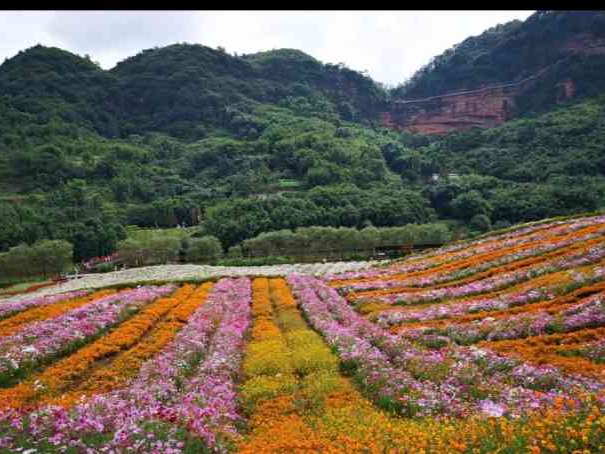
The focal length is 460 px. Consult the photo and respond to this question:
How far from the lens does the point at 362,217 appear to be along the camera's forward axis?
80114 mm

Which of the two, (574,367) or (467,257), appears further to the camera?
(467,257)

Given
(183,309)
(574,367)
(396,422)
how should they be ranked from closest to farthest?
(396,422)
(574,367)
(183,309)

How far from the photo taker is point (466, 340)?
1669 centimetres

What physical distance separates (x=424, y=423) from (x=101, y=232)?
73.2 meters

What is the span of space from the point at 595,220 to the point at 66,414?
3466cm

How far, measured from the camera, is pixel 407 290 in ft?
89.2

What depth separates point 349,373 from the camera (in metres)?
15.0

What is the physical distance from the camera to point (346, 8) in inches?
133

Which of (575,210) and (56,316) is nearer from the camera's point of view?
(56,316)

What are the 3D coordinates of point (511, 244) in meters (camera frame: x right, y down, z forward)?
(14.57, 1.23, 32.25)

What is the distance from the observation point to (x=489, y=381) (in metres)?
12.0

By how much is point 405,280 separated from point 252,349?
1542 centimetres

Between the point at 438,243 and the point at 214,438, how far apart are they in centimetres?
5368

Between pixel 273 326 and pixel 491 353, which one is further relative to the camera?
pixel 273 326

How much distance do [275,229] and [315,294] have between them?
48.0 meters

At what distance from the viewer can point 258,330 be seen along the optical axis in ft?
67.1

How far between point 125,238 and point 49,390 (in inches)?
2660

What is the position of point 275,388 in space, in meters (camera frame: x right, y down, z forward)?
(-0.77, 4.57, 12.92)

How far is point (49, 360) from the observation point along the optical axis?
16.8 m

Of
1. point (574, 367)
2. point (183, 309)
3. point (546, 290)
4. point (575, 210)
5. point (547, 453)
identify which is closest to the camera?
point (547, 453)

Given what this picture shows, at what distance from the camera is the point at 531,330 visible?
1627 cm

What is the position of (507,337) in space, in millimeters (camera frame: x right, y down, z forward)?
(7216, 3897, 16280)
